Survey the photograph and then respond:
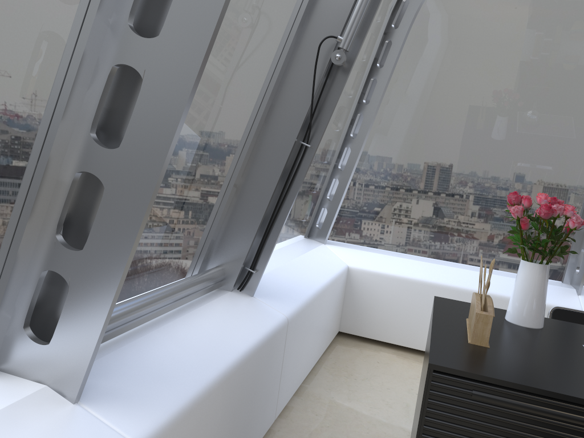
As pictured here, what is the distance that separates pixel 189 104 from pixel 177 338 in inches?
41.5

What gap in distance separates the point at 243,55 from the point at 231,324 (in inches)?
46.0

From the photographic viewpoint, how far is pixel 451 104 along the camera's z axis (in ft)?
13.3

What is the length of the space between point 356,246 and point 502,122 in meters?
1.66

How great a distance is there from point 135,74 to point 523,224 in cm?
168

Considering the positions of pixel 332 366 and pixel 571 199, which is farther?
pixel 571 199

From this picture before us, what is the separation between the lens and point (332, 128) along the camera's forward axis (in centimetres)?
390

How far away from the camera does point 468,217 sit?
171 inches

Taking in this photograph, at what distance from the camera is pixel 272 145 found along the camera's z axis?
2.51m

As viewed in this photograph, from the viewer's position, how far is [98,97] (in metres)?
1.31

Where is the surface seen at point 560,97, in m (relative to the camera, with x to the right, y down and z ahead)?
(2.02, -0.91, 3.80)

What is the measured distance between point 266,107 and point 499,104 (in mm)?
2325

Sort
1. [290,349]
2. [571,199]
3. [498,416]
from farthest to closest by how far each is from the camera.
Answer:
[571,199] > [290,349] > [498,416]

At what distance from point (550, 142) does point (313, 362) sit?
248 cm

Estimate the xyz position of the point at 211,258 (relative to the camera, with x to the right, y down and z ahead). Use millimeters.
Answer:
(-420, 205, 2650)

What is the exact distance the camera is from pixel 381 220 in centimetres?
461

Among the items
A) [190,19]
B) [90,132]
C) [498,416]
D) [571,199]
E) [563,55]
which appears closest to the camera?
[190,19]

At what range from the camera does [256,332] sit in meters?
2.33

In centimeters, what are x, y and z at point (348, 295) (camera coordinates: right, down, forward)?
(48, 65, 430)

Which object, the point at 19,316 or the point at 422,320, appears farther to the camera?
the point at 422,320

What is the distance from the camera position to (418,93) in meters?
4.12

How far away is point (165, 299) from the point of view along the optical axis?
2079 mm

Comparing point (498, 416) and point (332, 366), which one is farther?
point (332, 366)
